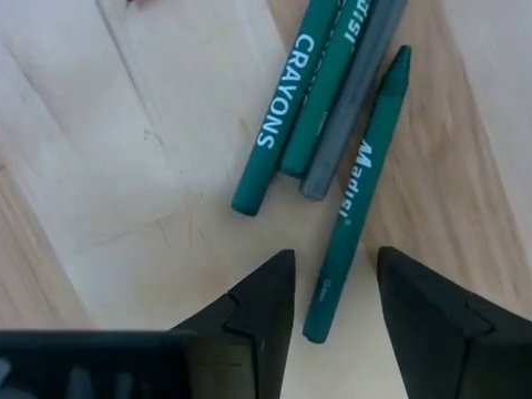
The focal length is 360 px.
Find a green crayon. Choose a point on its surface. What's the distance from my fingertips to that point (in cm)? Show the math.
Where the fingertips would meet: at (339, 266), depth ≈ 11.0 cm
Green crayon: at (354, 211), depth ≈ 10.2 cm
Forward = object depth - fingertip depth = 10.2 - 11.0 = -0.8 cm
Right of the fingertips ≈ 0.4 cm
Down from the fingertips ≈ -1.7 cm
Straight-line distance = sqrt(forward^2 + right^2 + down^2) = sqrt((-0.8)^2 + 0.4^2 + (-1.7)^2) = 1.9 cm
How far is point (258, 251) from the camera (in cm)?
10.9
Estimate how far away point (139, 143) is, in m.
0.104
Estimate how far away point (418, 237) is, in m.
0.110
